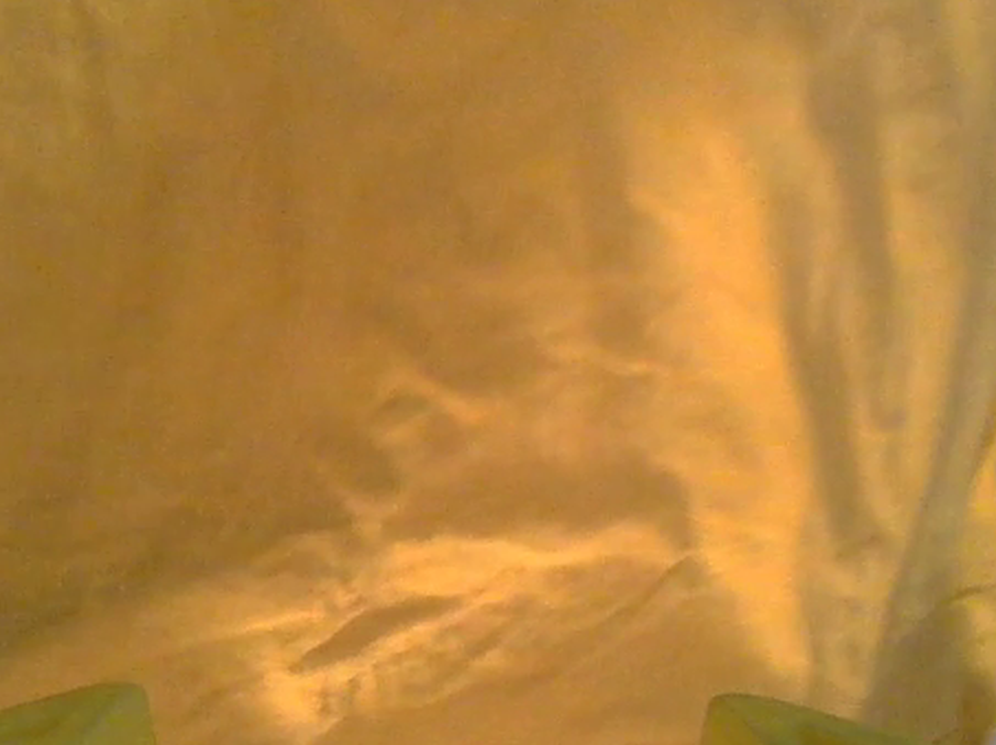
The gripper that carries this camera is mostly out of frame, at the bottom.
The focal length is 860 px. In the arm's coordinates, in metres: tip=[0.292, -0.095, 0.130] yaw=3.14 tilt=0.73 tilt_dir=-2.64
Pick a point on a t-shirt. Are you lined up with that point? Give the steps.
T-shirt: at (414, 337)
Spot straight below the gripper: (96, 519)
Error right in the picture ≈ 0.084 m
Error up in the picture ≈ 0.037 m
Picture right, in the arm's axes = (cos(yaw), sin(yaw)) = (cos(3.14), sin(3.14)) = (-1.000, 0.002)
Picture up, in the arm's axes = (-sin(yaw), cos(yaw)) = (-0.002, -1.000)
Move = error right × picture right + error up × picture up = 0.084 × (-1.000, 0.002) + 0.037 × (-0.002, -1.000) = (-0.084, -0.037) m
Goal = tip + move = (0.292, -0.095) + (-0.084, -0.037) = (0.208, -0.132) m
Distance to move = √((-0.084)² + (-0.037)²) = 0.092 m
Lined up (within 0.02 m)? 0.092 ≥ 0.02, so no
